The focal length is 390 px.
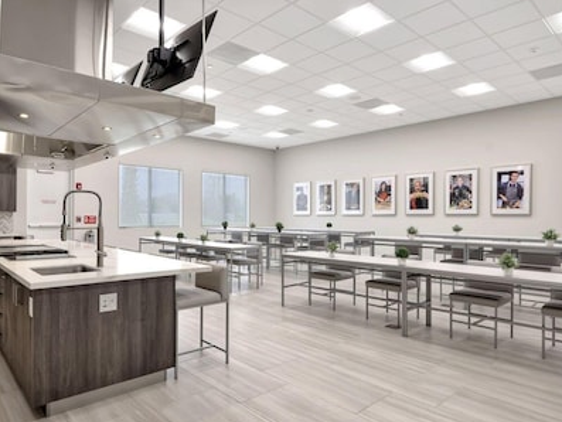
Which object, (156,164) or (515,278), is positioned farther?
(156,164)

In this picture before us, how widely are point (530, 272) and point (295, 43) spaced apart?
3.80 m

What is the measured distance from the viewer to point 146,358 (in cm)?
276

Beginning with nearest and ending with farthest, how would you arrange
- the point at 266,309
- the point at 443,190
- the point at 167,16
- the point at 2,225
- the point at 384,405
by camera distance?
the point at 384,405
the point at 167,16
the point at 266,309
the point at 2,225
the point at 443,190

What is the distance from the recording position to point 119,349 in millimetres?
2636

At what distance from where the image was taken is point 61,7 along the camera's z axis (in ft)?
11.2

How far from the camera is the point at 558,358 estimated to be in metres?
3.48

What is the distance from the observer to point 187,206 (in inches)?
427

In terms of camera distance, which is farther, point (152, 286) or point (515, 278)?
point (515, 278)

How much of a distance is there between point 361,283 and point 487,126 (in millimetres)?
4609

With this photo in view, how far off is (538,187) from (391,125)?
3502 mm

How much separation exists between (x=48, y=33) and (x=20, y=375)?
9.00 ft

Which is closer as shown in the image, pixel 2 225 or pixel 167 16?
pixel 167 16

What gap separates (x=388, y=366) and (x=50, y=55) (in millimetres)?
3848

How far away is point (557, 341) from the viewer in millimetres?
3621

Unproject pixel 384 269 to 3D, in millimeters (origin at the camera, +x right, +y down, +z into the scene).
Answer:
(1128, 644, 4286)

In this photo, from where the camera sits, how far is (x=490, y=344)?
151 inches

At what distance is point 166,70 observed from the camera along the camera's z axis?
3.55 metres

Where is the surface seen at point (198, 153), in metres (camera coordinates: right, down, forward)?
(-2.39, -1.66, 11.17)

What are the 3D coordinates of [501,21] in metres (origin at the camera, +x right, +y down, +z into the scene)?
(2.59, -2.22, 4.64)

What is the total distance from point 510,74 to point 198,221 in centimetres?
811

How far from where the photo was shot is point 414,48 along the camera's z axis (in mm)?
5331

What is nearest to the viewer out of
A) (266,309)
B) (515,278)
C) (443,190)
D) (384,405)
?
(384,405)
